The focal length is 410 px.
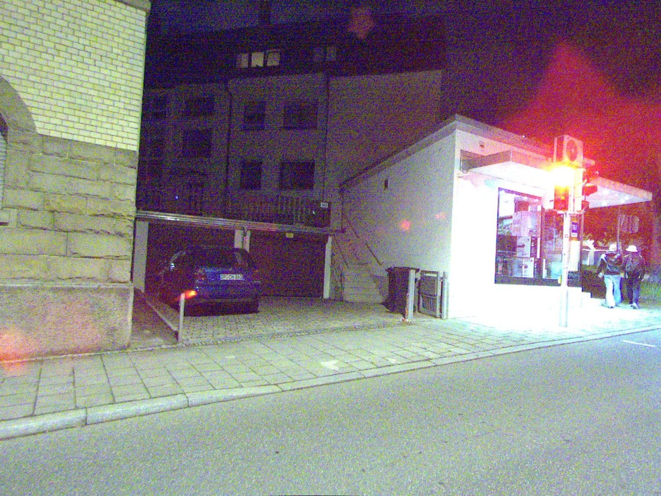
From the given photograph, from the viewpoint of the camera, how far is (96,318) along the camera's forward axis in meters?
5.24

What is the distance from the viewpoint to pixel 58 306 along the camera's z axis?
502 cm

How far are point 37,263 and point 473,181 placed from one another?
847 cm

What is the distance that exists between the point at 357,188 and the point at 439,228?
598 centimetres

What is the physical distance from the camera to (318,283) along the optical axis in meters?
13.7

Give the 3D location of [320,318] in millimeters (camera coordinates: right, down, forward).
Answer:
(-204, 1354, 8064)

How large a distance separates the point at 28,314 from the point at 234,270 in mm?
3775

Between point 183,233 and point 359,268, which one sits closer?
point 183,233

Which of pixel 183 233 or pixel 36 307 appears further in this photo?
pixel 183 233

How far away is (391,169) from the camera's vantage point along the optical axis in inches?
477

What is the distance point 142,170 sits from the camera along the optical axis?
19.7 m

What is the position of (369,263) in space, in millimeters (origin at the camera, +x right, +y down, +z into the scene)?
(1268, 486, 13426)

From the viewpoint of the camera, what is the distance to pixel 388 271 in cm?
1006

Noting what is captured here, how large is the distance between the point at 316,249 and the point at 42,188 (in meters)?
9.32

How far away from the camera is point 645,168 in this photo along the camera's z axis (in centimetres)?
1650

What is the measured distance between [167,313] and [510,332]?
21.6ft

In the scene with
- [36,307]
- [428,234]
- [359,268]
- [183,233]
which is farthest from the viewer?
[359,268]

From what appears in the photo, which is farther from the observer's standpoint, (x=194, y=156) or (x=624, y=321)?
(x=194, y=156)

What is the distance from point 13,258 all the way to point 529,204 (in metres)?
11.3

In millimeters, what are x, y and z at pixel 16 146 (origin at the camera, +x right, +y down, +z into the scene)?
(-3839, -1195, 4841)

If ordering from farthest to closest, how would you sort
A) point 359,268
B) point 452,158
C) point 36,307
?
point 359,268 > point 452,158 > point 36,307

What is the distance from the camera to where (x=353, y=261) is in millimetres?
13733

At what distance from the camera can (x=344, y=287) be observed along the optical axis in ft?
40.7
